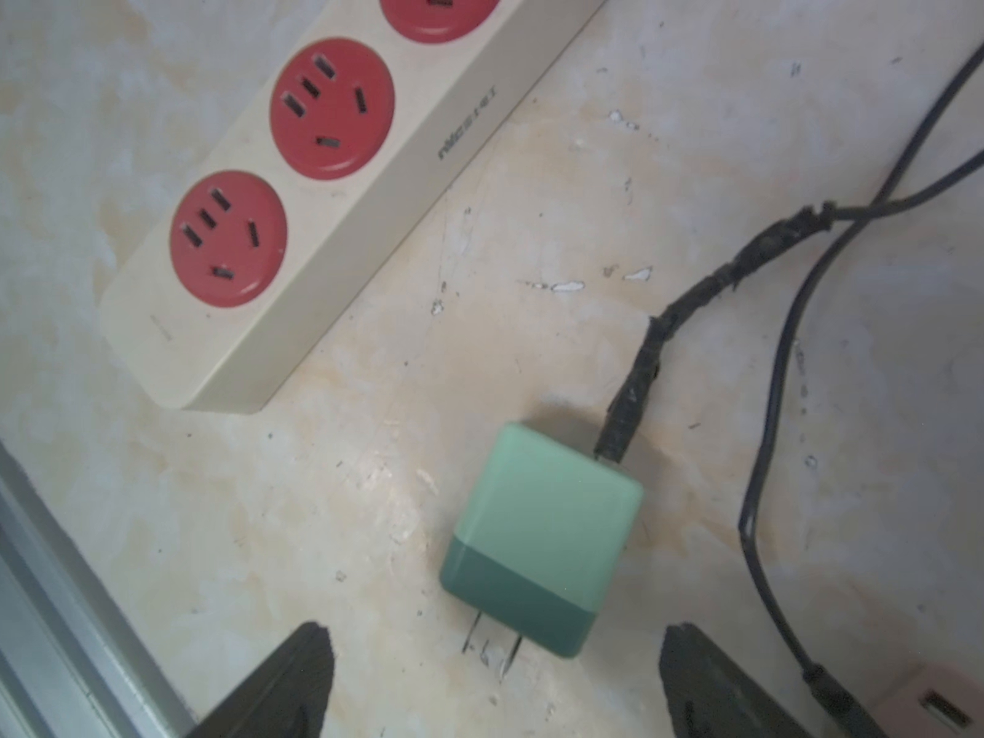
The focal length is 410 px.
Shove the power strip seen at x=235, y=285 toward the mint-green cube-shaped charger plug: does it go right or left in this picture?
right
Which sideways error, left or right from the camera's view, does the power strip have when the gripper is the reference?
left
Moving your eyes upward from the bottom of the picture, which do you hit first: the mint-green cube-shaped charger plug or the power strip?
the mint-green cube-shaped charger plug
If pixels are streamed from the bottom row upward, does the mint-green cube-shaped charger plug arrive before the power strip?
yes
